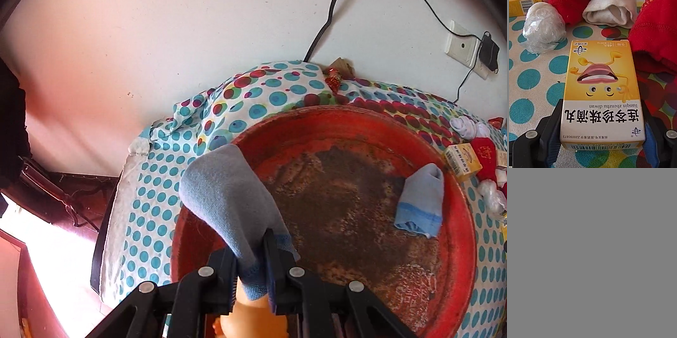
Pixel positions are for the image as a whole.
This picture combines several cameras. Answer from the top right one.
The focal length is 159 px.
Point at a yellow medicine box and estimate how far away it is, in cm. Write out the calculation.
Pixel: (602, 90)
Edges: (563, 95), (639, 93)
Size in the image = sqrt((639 - 563)^2 + (95 - 93)^2) = 76 px
Actual size ≈ 5.0 cm
Distance from the camera = focal length * actual size / size in the image = 159 * 5.0 / 76 = 10.5 cm
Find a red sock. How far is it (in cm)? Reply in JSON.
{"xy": [659, 28], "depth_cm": 12.8}
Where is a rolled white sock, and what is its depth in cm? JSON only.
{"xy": [609, 12], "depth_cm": 17.3}
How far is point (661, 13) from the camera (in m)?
0.132
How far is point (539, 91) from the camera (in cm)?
13.6
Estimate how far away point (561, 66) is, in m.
0.155
